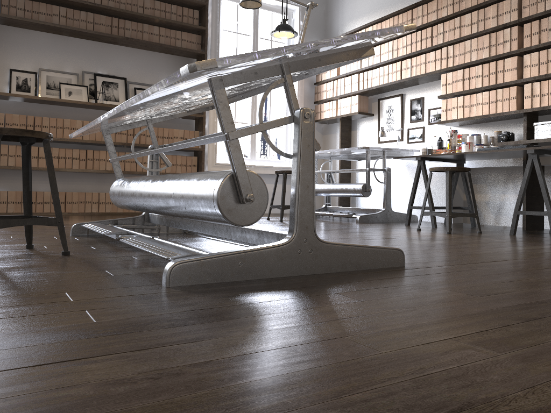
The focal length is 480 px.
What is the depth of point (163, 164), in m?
5.845
